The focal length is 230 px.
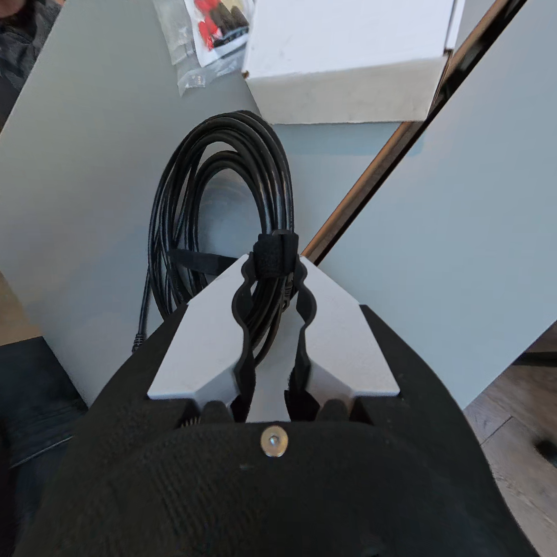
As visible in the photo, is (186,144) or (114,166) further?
(114,166)

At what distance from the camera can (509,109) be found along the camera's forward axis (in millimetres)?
181

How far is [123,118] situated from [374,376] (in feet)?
1.40

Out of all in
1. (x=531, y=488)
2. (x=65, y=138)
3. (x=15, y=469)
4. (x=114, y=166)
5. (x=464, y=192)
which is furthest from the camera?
(x=531, y=488)

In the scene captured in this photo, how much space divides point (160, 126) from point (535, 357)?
38.07 inches

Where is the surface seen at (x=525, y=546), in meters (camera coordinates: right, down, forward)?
(0.043, 0.046, 0.040)

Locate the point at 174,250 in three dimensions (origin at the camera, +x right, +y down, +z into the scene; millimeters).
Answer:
(-93, -25, 210)

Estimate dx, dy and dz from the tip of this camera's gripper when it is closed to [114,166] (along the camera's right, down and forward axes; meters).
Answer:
(-0.223, -0.139, 0.166)

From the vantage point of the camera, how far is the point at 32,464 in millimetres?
225

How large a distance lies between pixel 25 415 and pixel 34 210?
307mm

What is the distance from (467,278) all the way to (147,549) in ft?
0.75

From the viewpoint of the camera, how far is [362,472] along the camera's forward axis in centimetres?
4.6

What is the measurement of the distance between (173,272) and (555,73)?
0.35 m

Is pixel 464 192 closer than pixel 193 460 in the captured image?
No

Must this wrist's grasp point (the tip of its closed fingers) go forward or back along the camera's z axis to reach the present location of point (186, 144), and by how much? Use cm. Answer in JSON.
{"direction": "forward", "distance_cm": 4.0}

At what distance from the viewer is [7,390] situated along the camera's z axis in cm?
25.1

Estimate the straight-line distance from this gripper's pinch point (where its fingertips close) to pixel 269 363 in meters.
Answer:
0.12

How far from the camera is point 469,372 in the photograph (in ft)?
0.59

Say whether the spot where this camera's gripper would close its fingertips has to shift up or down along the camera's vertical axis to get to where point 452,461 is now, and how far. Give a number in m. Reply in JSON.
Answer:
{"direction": "down", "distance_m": 0.053}

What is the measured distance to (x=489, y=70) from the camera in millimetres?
187

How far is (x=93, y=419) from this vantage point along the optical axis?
58 millimetres

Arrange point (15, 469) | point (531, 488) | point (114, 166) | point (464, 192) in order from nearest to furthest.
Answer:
point (464, 192) → point (15, 469) → point (114, 166) → point (531, 488)

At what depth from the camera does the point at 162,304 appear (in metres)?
0.25

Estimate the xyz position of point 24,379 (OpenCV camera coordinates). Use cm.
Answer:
(-29.6, 11.7, 27.2)

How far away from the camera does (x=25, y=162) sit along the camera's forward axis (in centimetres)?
38.7

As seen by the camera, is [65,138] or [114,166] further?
[65,138]

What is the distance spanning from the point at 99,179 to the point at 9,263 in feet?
0.74
